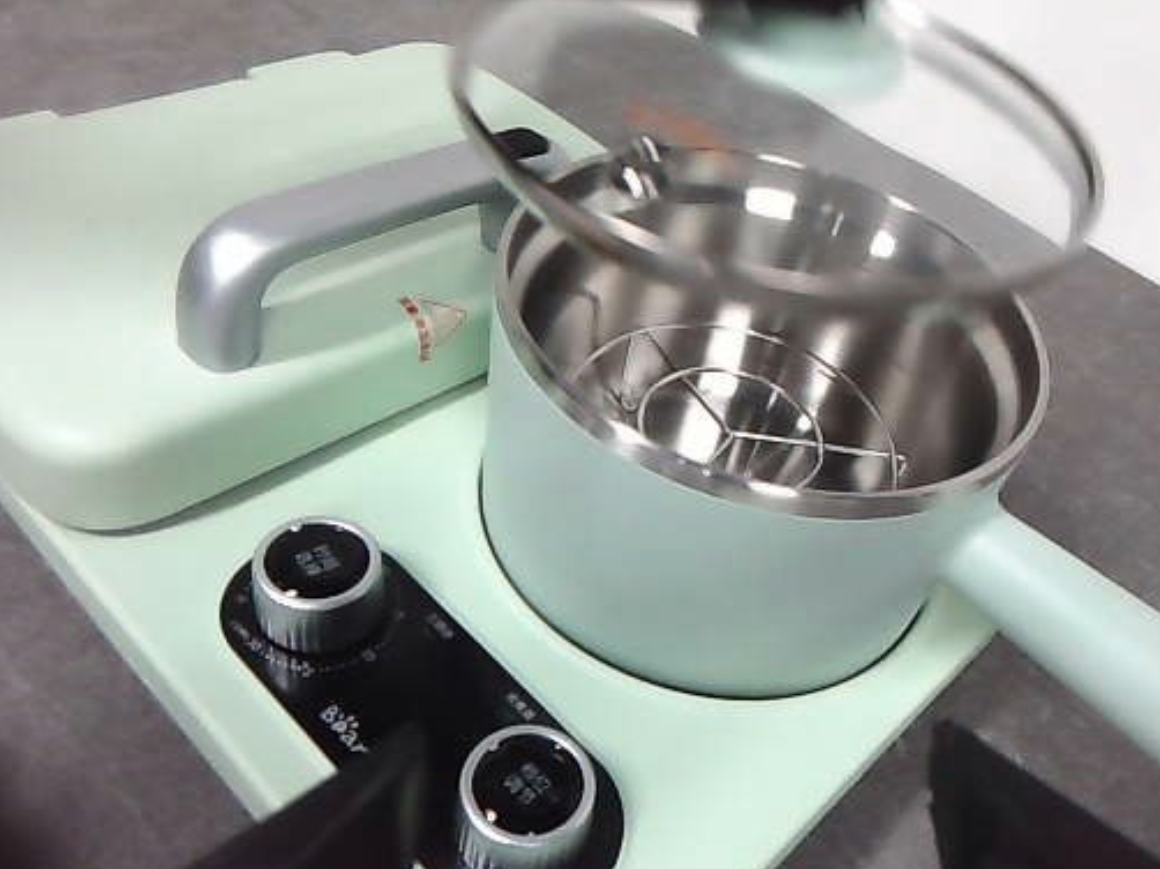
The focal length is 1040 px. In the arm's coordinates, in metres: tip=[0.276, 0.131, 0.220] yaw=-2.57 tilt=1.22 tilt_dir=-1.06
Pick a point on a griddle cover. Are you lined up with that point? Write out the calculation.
Griddle cover: pixel (128, 306)
Where the gripper would land if lowered straight down: below the picture
Gap right in the picture ≈ -0.153 m
Gap up in the picture ≈ 0.198 m
Picture right, in the arm's axes = (cos(yaw), sin(yaw)) = (cos(-2.57), sin(-2.57)) = (-0.841, -0.541)
Picture up, in the arm's axes = (-sin(yaw), cos(yaw)) = (0.541, -0.841)
Move = gap right × picture right + gap up × picture up = -0.153 × (-0.841, -0.541) + 0.198 × (0.541, -0.841) = (0.236, -0.084) m
New position = tip + move = (0.276, 0.131) + (0.236, -0.084) = (0.512, 0.047) m
Length of the move = √(0.236² + (-0.084)²) = 0.251 m
Lined up (within 0.02 m)? 0.251 ≥ 0.02, so no
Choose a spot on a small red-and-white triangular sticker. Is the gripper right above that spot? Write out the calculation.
Small red-and-white triangular sticker: pixel (430, 320)
Where the gripper would land if lowered straight down: below the picture
Gap right in the picture ≈ -0.068 m
Gap up in the picture ≈ 0.221 m
Picture right, in the arm's axes = (cos(yaw), sin(yaw)) = (cos(-2.57), sin(-2.57)) = (-0.841, -0.541)
Picture up, in the arm's axes = (-sin(yaw), cos(yaw)) = (0.541, -0.841)
Move = gap right × picture right + gap up × picture up = -0.068 × (-0.841, -0.541) + 0.221 × (0.541, -0.841) = (0.177, -0.149) m
New position = tip + move = (0.276, 0.131) + (0.177, -0.149) = (0.453, -0.018) m
Length of the move = √(0.177² + (-0.149)²) = 0.231 m
Lined up (within 0.02 m)? 0.231 ≥ 0.02, so no
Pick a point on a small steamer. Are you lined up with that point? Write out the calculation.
Small steamer: pixel (726, 516)
Where the gripper would land if lowered straight down: below the picture
Gap right in the picture ≈ 0.020 m
Gap up in the picture ≈ 0.111 m
Picture right, in the arm's axes = (cos(yaw), sin(yaw)) = (cos(-2.57), sin(-2.57)) = (-0.841, -0.541)
Picture up, in the arm's axes = (-sin(yaw), cos(yaw)) = (0.541, -0.841)
Move = gap right × picture right + gap up × picture up = 0.020 × (-0.841, -0.541) + 0.111 × (0.541, -0.841) = (0.043, -0.104) m
New position = tip + move = (0.276, 0.131) + (0.043, -0.104) = (0.319, 0.027) m
Length of the move = √(0.043² + (-0.104)²) = 0.113 m
Lined up (within 0.02 m)? 0.113 ≥ 0.02, so no
